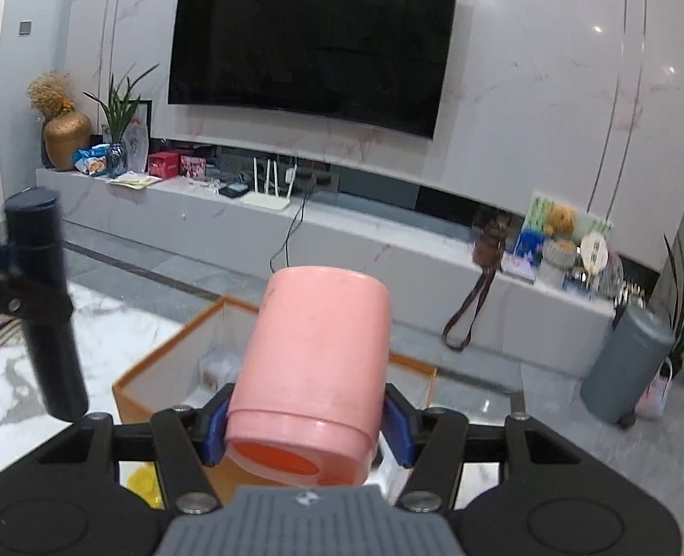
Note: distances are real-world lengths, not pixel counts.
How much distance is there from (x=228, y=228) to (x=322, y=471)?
152.2 cm

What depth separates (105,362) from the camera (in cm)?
51.0

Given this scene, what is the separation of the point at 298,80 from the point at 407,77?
0.42 metres

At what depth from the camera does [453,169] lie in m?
1.41

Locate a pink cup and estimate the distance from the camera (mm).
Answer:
[316,361], 111 mm

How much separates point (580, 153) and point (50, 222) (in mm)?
1567

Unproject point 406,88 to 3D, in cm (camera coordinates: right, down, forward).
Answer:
(24.0, -67.5, 124.6)

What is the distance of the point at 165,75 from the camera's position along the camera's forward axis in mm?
1565

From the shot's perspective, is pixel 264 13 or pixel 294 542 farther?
pixel 264 13

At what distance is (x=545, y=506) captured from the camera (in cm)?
5.0

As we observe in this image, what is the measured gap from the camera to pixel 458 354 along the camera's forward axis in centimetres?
135.7

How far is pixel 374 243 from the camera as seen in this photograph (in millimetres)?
1384

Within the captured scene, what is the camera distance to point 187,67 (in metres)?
1.43

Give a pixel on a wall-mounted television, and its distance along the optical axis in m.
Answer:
[311,43], 1.261 m

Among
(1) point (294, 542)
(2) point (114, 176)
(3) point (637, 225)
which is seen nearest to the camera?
(1) point (294, 542)

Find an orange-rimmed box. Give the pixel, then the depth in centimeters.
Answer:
(173,361), 41.3 centimeters

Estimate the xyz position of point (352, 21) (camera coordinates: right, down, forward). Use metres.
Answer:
(0.055, -0.938, 1.181)

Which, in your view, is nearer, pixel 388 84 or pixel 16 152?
pixel 388 84

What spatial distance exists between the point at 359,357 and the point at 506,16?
1521 millimetres

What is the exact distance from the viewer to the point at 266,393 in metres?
0.10
